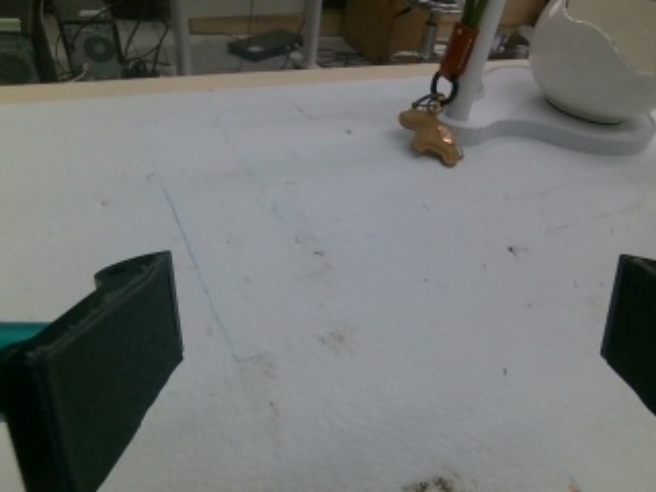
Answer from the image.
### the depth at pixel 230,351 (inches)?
7.3 in.

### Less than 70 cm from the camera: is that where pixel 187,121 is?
Yes.

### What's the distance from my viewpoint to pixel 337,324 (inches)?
7.9 in.

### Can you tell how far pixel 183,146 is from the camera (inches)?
11.8 in.

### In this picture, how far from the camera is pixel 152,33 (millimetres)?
2141 mm.

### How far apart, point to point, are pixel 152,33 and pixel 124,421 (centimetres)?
244.9 cm.

